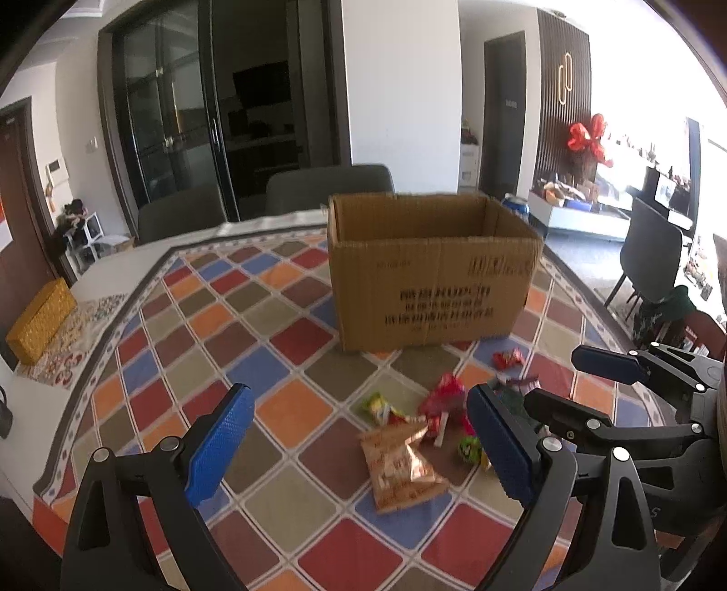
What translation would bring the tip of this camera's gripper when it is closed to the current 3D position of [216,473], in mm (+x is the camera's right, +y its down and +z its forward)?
(-47, 19, -60)

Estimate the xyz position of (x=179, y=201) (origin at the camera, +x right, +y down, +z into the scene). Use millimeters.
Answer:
(-618, -368, 759)

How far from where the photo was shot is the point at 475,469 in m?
0.22

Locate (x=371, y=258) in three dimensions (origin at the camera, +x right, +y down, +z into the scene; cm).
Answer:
(1.0, -4.6, 25.1)

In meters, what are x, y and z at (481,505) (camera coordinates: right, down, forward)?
(0.111, 0.179, 0.192)

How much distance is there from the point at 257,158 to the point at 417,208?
10.764ft

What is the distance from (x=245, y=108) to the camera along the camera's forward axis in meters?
2.61

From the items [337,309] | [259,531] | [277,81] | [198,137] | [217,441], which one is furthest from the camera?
[277,81]

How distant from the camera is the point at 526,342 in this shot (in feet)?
1.10

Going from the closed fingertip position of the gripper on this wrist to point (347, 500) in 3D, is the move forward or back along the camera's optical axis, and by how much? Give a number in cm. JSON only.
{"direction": "forward", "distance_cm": 7.9}

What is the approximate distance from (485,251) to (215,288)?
1.491 feet

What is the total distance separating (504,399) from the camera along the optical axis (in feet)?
0.85

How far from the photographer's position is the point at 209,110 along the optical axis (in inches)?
42.78

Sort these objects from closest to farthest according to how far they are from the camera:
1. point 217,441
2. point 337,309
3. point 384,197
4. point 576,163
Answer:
point 217,441
point 337,309
point 384,197
point 576,163

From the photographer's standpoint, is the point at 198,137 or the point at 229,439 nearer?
the point at 229,439

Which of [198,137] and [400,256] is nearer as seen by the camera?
[400,256]

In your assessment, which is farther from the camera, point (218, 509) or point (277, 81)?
point (277, 81)

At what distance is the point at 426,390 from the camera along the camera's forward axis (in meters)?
0.30

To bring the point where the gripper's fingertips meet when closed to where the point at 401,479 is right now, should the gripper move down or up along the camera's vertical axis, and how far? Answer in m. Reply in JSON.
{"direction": "down", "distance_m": 0.105}

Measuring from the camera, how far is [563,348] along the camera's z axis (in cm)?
32.0

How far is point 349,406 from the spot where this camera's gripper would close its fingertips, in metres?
0.17

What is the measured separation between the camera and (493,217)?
0.35 meters

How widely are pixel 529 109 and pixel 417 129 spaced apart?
166.5 cm

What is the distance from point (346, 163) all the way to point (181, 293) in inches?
44.91

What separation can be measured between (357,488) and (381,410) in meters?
0.08

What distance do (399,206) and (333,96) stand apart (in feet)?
3.88

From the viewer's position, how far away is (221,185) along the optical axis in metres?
1.39
